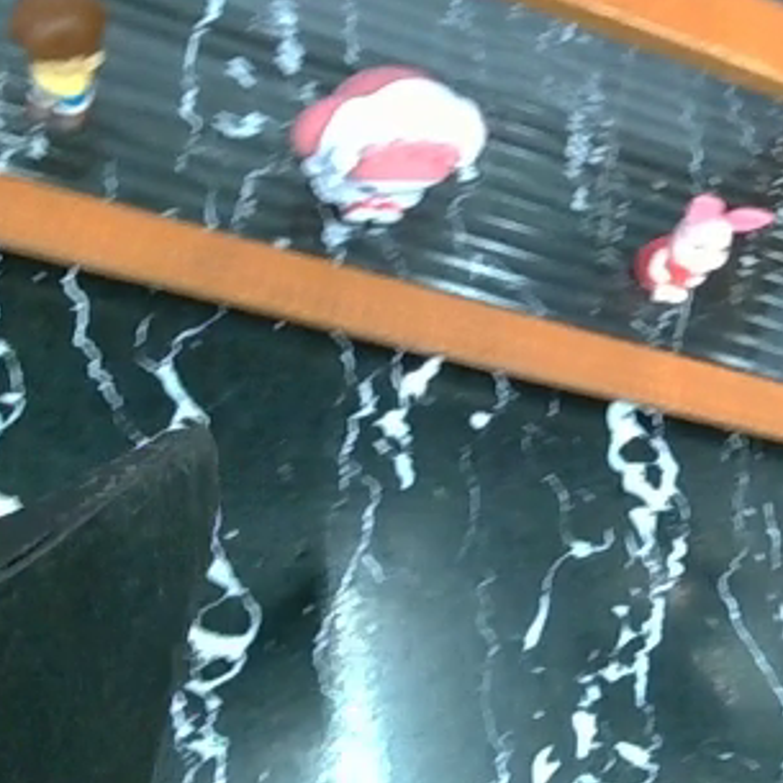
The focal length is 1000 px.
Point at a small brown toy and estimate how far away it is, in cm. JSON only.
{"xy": [55, 24], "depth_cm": 26.6}
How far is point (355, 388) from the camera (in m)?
0.339
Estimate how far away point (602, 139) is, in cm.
40.1
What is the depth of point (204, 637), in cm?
30.1
